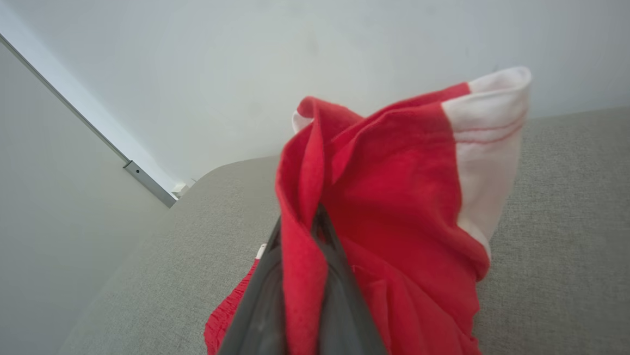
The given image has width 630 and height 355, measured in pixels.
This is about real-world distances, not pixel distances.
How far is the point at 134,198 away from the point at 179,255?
72.7cm

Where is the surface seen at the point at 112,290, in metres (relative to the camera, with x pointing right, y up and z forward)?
(-0.284, -0.157, 0.354)

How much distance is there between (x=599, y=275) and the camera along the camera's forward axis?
0.465 ft

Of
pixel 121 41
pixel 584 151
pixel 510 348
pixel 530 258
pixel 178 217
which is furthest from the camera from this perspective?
pixel 121 41

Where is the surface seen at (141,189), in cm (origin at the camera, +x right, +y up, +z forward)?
(-61.7, -4.3, 94.3)

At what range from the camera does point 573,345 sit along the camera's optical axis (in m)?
0.12

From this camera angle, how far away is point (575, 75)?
1.139 feet

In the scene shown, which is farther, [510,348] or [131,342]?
[131,342]

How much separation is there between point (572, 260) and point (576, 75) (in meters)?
0.32

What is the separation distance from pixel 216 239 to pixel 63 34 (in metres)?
0.76

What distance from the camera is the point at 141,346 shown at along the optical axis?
250 mm

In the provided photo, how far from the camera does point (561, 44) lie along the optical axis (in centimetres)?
33.7

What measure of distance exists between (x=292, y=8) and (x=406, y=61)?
196 mm

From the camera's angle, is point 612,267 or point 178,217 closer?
point 612,267

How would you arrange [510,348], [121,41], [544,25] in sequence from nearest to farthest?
1. [510,348]
2. [544,25]
3. [121,41]

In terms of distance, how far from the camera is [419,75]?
43.0cm

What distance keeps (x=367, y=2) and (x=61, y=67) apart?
2.634 feet

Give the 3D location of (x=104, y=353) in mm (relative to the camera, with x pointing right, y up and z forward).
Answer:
(-234, -194, 270)

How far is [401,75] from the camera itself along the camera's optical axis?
441 millimetres

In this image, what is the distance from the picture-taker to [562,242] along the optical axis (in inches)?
6.46

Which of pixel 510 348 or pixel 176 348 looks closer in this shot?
pixel 510 348

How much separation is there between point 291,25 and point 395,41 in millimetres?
169

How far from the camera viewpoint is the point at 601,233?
0.16 meters
